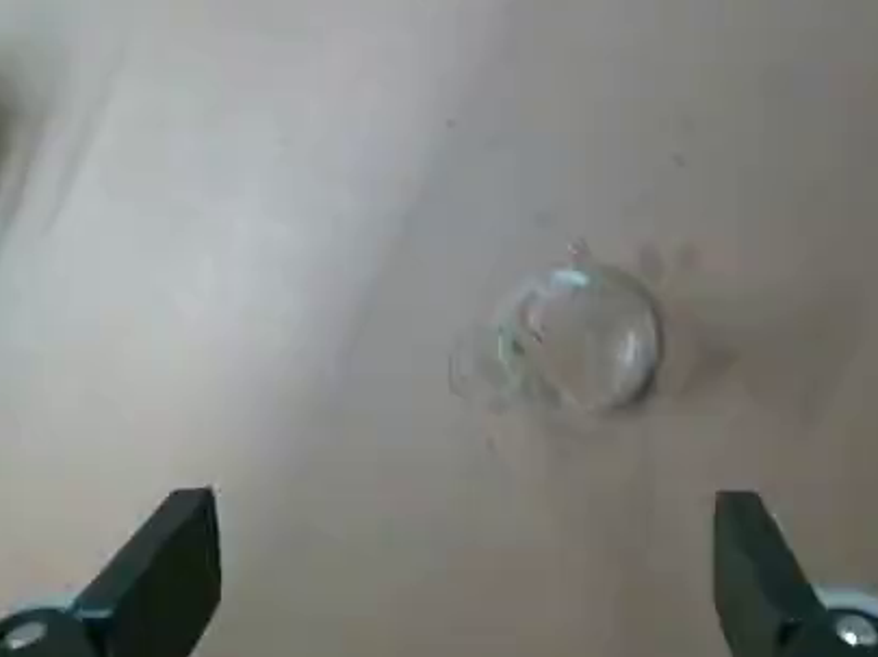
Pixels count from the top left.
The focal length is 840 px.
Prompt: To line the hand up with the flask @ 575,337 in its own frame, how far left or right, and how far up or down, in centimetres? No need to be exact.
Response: Right: 4 centimetres, down: 6 centimetres.

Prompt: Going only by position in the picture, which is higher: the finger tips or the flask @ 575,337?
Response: The flask @ 575,337.

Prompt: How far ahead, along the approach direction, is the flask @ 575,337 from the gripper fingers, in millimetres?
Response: 330 millimetres.

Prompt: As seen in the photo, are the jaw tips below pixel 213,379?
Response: Yes.

